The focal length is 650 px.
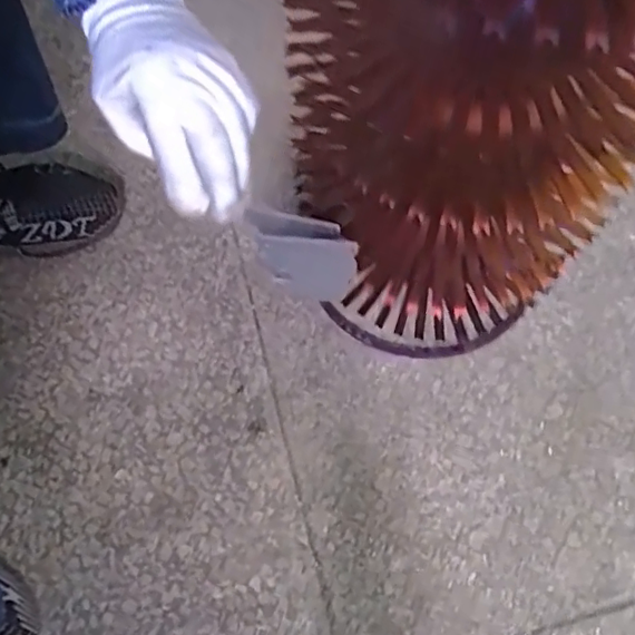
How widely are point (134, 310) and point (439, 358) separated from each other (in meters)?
0.298

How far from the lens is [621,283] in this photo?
2.108ft

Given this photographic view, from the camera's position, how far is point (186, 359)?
61.8 cm

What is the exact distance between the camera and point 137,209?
2.230ft

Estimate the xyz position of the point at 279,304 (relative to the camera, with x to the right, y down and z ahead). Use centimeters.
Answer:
(-3.7, -1.2, 63.4)

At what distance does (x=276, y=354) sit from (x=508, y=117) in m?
0.333

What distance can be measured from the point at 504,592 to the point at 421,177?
356 millimetres

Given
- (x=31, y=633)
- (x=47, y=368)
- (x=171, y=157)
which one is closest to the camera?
(x=171, y=157)

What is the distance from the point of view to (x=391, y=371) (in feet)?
2.011

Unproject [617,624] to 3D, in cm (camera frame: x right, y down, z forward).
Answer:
(24.7, 25.2, 53.7)

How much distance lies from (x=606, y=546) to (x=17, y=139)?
618 mm

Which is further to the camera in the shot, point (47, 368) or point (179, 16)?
point (47, 368)

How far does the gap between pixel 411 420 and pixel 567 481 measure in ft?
0.475

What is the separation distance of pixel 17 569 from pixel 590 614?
483mm

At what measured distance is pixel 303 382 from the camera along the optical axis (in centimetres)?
61.3

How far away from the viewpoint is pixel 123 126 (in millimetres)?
396

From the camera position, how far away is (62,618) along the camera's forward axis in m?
0.547

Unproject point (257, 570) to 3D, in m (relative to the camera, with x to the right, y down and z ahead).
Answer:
(-0.051, 0.217, 0.559)

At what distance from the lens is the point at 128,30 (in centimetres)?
38.1

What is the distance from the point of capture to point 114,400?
60.8cm

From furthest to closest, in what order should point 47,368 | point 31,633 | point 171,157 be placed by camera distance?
point 47,368
point 31,633
point 171,157

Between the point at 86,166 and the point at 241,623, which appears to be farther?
the point at 86,166

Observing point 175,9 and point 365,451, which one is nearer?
point 175,9
